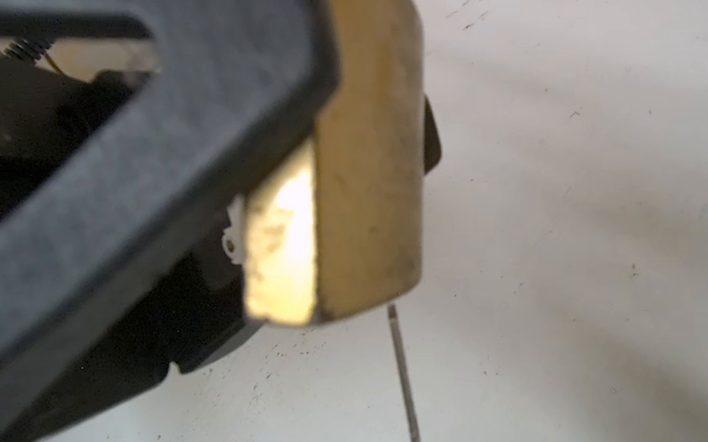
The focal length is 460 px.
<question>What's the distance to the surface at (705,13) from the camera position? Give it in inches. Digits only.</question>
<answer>10.3</answer>
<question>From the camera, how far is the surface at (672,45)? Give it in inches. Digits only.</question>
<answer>10.3</answer>
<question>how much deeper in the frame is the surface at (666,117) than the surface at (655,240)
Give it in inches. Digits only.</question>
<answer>1.3</answer>
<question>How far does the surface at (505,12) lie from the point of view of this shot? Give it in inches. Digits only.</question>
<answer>13.7</answer>
